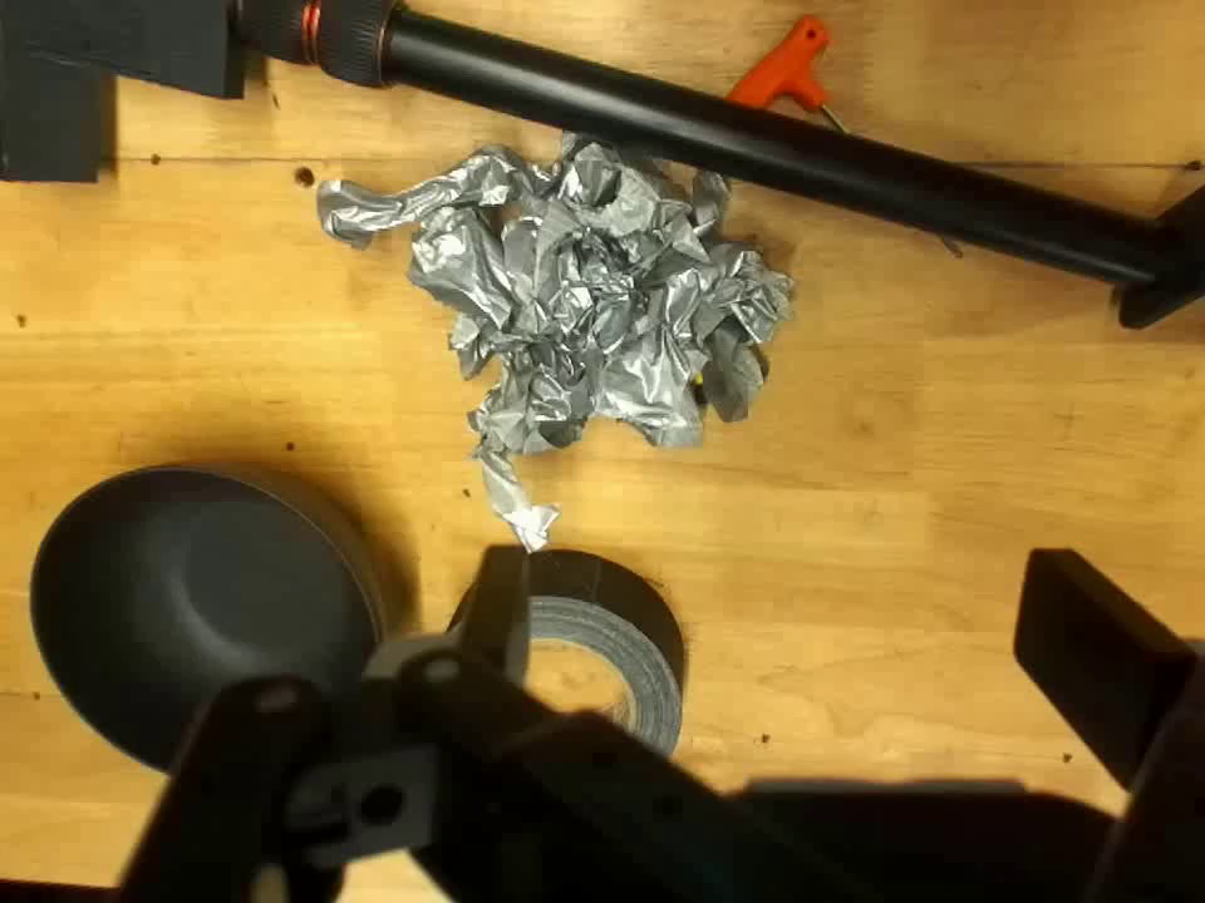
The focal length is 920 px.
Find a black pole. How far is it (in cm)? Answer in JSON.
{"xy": [443, 58], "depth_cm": 35.7}
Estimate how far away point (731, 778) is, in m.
0.520
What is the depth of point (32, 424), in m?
0.477
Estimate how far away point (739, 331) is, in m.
0.405
